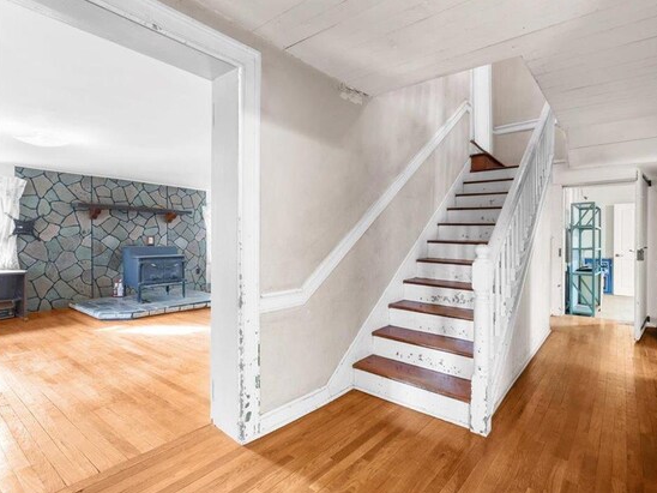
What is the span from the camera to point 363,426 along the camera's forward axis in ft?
6.59

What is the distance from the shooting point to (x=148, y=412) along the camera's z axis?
7.51ft

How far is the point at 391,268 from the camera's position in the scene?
2902mm

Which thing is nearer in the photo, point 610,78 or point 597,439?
point 597,439

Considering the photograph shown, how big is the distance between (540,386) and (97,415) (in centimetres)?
292

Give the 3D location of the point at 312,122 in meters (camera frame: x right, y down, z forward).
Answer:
(-0.09, -0.75, 2.18)

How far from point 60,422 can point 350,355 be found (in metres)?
1.77

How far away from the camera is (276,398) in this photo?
2020 mm

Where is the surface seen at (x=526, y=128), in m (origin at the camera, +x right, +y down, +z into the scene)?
(2.68, -1.58, 4.67)

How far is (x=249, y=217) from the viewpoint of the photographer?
6.08ft

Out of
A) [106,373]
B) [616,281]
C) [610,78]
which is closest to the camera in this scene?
[610,78]

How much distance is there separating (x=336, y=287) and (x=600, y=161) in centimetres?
346

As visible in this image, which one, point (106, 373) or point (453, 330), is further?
point (106, 373)

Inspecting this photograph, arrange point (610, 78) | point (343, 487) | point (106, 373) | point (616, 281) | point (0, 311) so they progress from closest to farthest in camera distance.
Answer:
point (343, 487) < point (610, 78) < point (106, 373) < point (0, 311) < point (616, 281)

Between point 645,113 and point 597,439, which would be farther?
point 645,113

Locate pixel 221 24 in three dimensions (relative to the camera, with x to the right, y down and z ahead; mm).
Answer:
(-502, -1047, 1720)

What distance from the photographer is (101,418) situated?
2.23 m

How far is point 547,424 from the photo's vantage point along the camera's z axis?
1.96 metres

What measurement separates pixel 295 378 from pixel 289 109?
5.09ft

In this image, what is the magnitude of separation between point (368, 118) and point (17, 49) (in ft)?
7.17

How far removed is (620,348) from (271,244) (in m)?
3.49

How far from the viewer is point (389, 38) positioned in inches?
70.5

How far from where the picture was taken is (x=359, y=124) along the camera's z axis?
8.30 feet
